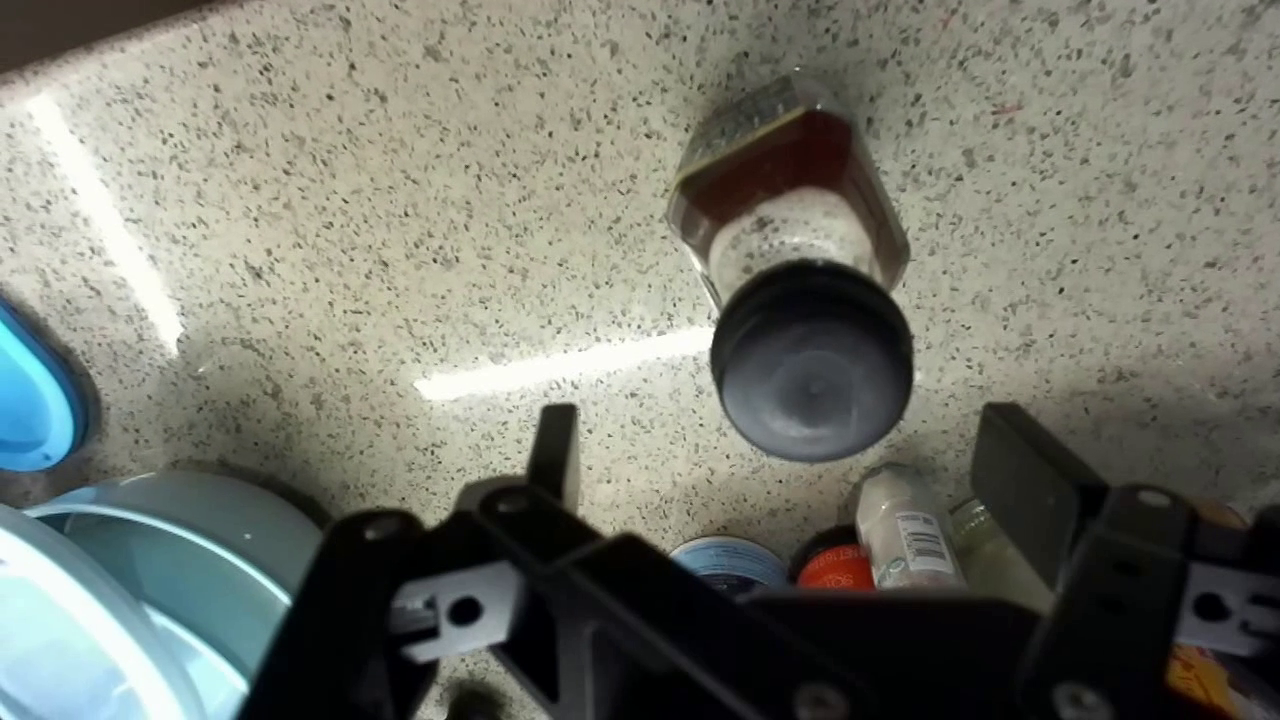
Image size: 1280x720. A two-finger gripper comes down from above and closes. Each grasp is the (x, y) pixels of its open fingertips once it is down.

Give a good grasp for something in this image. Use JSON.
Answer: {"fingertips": [[671, 345], [943, 294]]}

